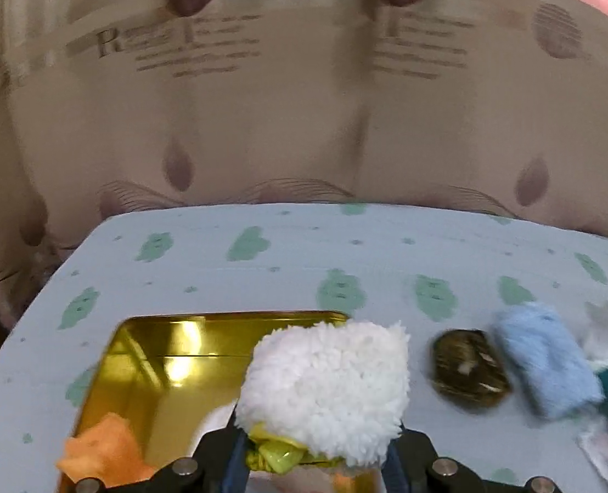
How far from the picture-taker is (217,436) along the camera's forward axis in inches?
3.28

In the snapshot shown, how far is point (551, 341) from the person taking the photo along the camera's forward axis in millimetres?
212

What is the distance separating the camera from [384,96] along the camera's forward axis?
0.355 metres

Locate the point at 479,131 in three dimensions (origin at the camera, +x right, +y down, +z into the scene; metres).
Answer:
(0.216, -0.156, 0.368)

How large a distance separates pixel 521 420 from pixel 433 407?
0.242 ft

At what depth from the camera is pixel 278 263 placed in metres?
0.360

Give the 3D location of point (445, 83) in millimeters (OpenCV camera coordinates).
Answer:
(153, -191, 325)

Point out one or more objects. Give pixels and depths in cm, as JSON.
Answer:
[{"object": "dark round pouch", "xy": [468, 374], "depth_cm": 20.7}, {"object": "gold tin", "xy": [128, 355], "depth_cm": 22.2}, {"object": "fluffy white soft toy", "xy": [325, 380], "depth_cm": 9.1}, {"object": "leaf-print wall covering", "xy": [264, 115], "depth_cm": 40.2}, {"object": "blue fuzzy cloth", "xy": [545, 366], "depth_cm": 19.8}]

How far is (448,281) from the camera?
325 millimetres

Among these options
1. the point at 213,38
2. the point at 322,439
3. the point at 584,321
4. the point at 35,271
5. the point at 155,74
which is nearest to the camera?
the point at 322,439

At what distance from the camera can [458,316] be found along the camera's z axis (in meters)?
0.283

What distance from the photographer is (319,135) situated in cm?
41.2

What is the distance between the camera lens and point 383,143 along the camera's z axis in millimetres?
401

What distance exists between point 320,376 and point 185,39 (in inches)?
16.09

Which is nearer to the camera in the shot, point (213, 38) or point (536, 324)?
point (536, 324)

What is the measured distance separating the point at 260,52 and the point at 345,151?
0.543 feet

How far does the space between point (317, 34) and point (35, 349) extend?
459 mm

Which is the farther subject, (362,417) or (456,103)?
(456,103)
